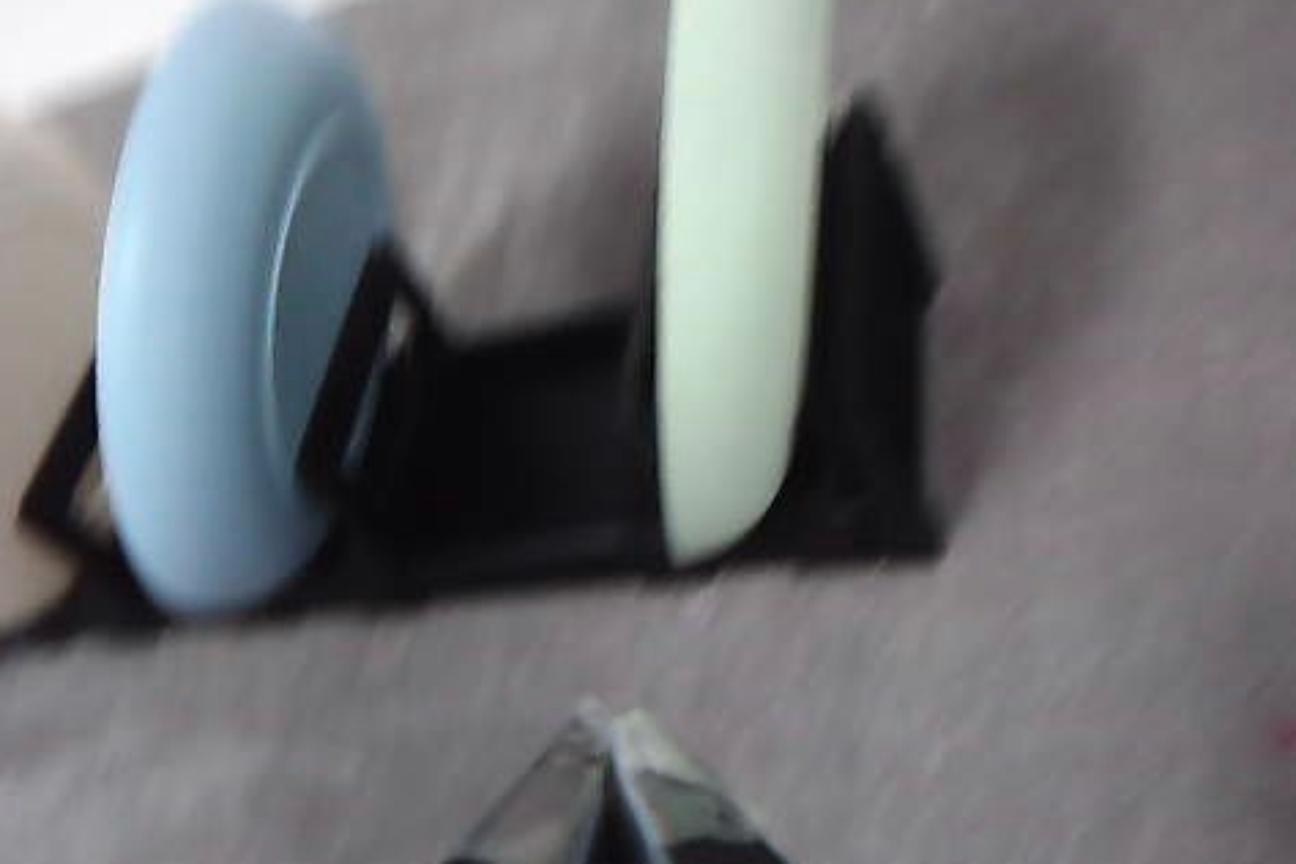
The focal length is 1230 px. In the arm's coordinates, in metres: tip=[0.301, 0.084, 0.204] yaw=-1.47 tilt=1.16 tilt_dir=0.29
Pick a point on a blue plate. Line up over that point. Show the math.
Blue plate: pixel (252, 195)
Going straight down, the gripper lands: below the image
Error right in the image ≈ -0.109 m
Error up in the image ≈ 0.201 m
Image right, in the arm's axes = (cos(yaw), sin(yaw)) = (cos(-1.47), sin(-1.47)) = (0.101, -0.995)
Image up, in the arm's axes = (-sin(yaw), cos(yaw)) = (0.995, 0.101)
Move = error right × image right + error up × image up = -0.109 × (0.101, -0.995) + 0.201 × (0.995, 0.101) = (0.189, 0.129) m
New position = tip + move = (0.301, 0.084) + (0.189, 0.129) = (0.490, 0.213) m
Length of the move = √(0.189² + 0.129²) = 0.229 m
Already lined up (within 0.02 m)? 0.229 ≥ 0.02, so no
